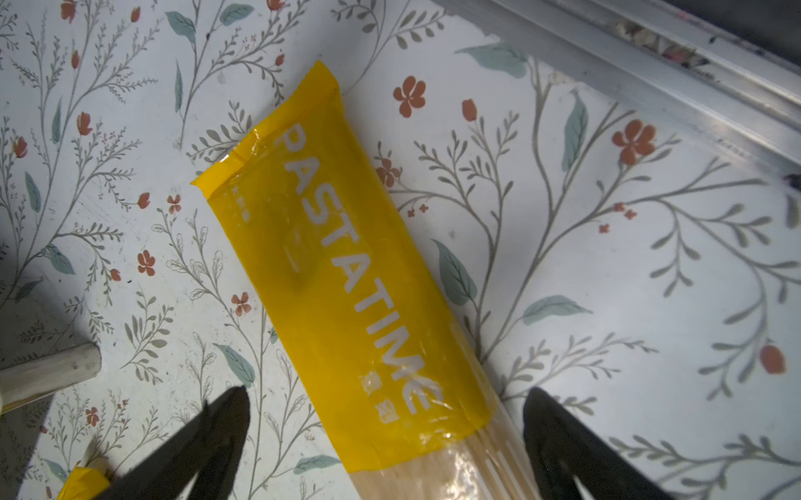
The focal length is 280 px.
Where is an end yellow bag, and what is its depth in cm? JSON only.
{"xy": [399, 389], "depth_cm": 11.6}
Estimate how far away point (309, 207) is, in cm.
12.4
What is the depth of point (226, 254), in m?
0.171
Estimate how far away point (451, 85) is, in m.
0.132
